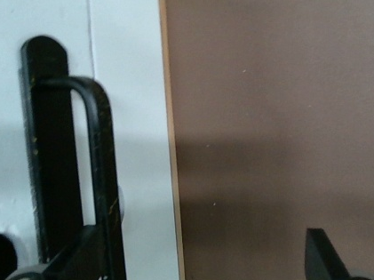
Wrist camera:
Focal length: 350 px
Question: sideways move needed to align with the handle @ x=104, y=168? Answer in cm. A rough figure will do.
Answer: left 5

